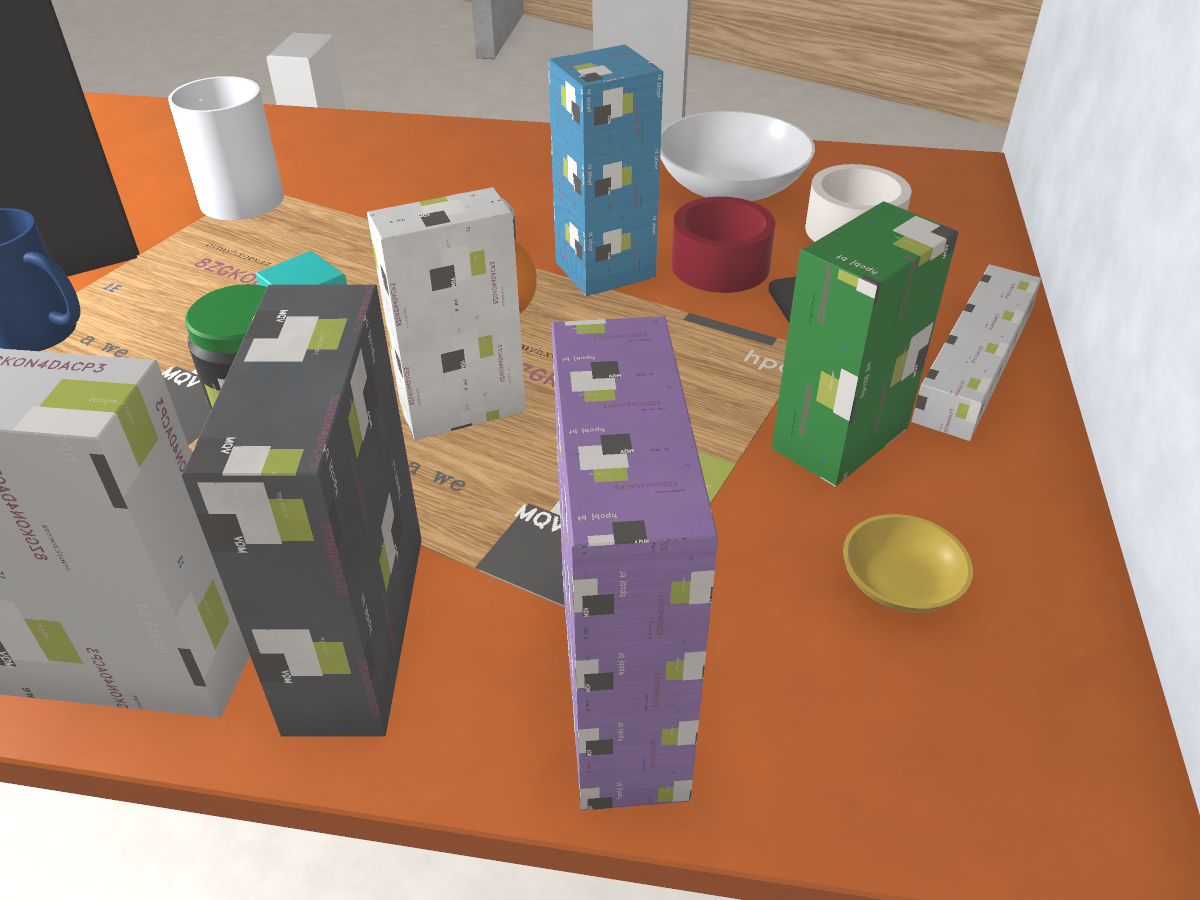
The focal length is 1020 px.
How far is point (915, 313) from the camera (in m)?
0.69
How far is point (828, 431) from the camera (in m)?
0.72
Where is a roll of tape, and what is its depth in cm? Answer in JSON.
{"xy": [718, 257], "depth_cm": 90.7}
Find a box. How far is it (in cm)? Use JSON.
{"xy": [313, 507], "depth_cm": 46.0}
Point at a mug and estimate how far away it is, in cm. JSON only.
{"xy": [32, 288], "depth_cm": 83.6}
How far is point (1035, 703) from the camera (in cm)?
60.0
